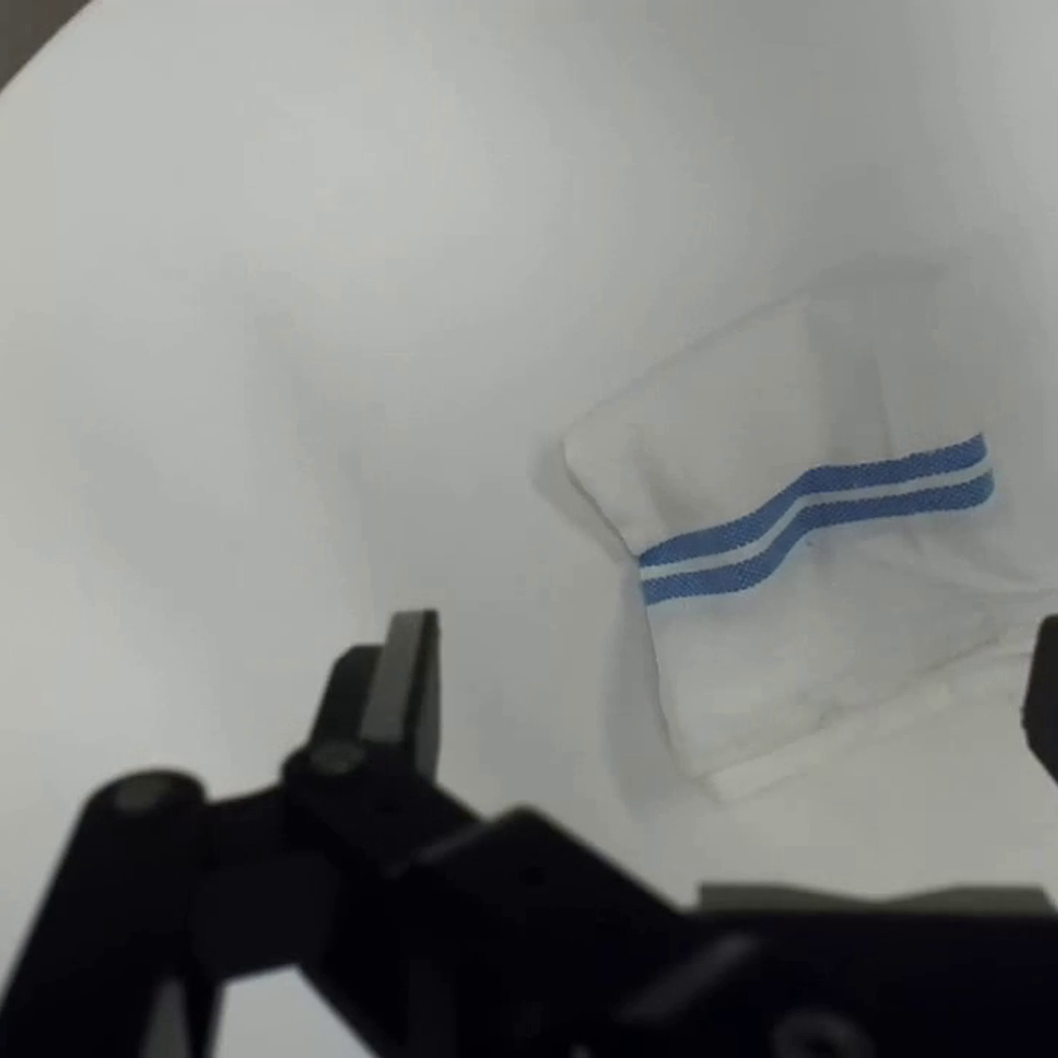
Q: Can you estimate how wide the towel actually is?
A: about 0.143 m
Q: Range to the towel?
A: about 0.414 m
